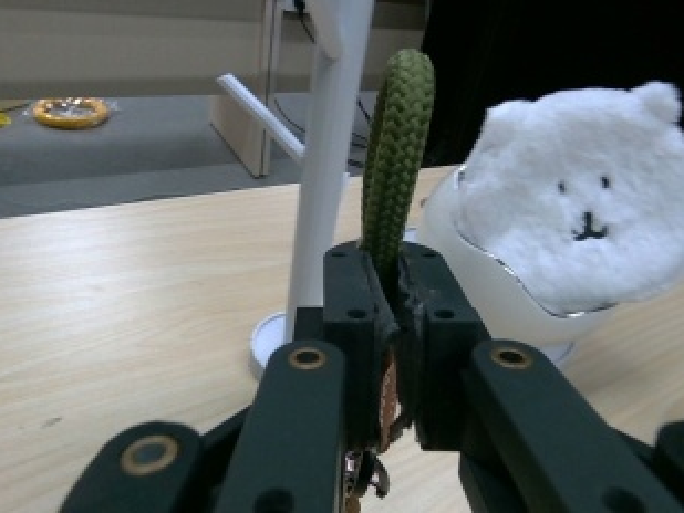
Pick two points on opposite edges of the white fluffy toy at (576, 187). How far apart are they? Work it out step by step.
Physical size ≈ 12.5 cm
Edges: (566, 91), (590, 308)
Size in pixels = √((590 − 566)² + (308 − 91)²) = 218 px
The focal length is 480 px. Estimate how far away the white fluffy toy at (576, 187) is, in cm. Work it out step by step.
Distance = focal length × physical size / size in pixels = 480 × 12.5 / 218 = 27.5 cm
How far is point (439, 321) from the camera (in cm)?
7.8
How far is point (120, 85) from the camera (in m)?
1.40
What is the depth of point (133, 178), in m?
1.67
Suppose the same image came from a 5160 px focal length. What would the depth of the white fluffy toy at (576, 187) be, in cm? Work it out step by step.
Distance = focal length × physical size / size in pixels = 5160 × 12.5 / 218 = 295.9 cm
